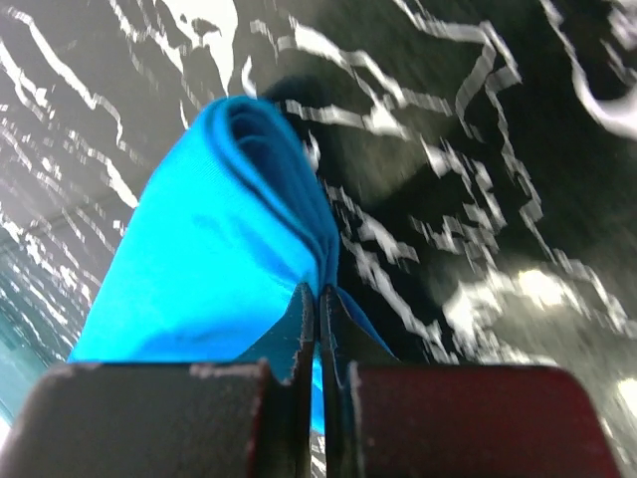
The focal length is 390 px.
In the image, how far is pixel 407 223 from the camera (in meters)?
0.13

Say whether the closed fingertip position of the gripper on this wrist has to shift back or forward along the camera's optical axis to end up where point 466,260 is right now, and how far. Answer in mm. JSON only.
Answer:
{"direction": "back", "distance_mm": 22}

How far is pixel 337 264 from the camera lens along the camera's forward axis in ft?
0.53

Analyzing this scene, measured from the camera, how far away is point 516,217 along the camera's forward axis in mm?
112

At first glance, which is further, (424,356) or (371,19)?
(424,356)

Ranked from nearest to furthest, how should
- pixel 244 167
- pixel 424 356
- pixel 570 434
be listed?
pixel 570 434
pixel 244 167
pixel 424 356

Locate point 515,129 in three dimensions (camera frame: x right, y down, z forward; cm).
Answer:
(5.0, -2.9, 10.1)

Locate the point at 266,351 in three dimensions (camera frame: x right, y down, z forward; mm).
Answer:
(-12, 23, 85)

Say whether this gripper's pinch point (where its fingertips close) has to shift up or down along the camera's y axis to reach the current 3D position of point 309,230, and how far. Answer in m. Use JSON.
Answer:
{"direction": "up", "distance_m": 0.024}

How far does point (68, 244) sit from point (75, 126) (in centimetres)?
13.7

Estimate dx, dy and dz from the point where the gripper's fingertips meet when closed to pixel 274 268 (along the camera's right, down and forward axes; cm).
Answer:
(-1.7, -1.0, 0.4)

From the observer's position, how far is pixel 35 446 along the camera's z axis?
0.03m

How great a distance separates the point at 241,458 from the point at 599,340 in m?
0.12

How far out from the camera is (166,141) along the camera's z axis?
18.0 cm

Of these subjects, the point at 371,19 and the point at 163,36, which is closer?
the point at 371,19

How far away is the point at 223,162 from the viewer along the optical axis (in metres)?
0.14

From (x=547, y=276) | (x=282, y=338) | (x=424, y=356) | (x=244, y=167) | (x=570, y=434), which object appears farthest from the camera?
(x=424, y=356)

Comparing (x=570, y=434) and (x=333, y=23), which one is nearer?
(x=570, y=434)

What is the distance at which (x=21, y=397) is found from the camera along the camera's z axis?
72.1cm

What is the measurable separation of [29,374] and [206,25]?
86.2 cm

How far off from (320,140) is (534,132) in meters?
0.07

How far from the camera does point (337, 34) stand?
4.45 inches

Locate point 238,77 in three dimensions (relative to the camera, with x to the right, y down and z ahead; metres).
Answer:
(-0.030, -0.060, 0.140)

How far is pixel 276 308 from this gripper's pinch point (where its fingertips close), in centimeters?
2.6

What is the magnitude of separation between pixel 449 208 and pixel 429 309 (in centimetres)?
4.3

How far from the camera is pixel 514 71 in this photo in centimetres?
9.4

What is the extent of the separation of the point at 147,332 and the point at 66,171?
0.12 metres
